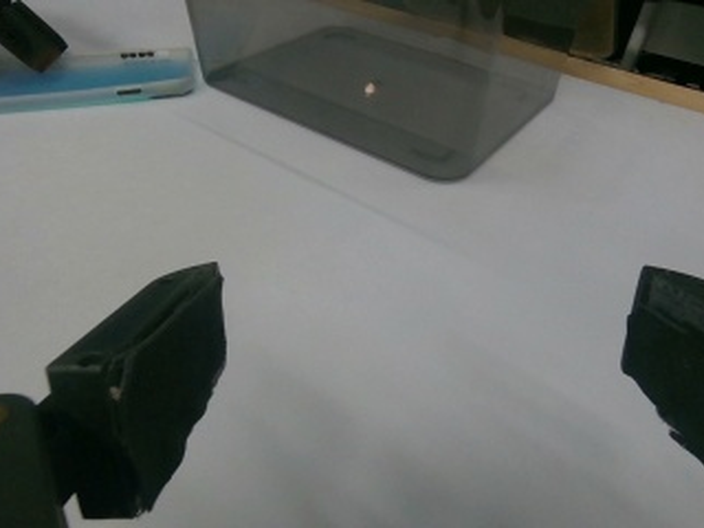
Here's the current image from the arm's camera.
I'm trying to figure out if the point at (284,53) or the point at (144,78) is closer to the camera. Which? The point at (284,53).
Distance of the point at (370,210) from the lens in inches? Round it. About 10 inches.
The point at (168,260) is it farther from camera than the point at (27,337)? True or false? True.
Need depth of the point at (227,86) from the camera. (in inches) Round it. About 14 inches.
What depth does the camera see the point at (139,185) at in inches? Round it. About 11 inches.
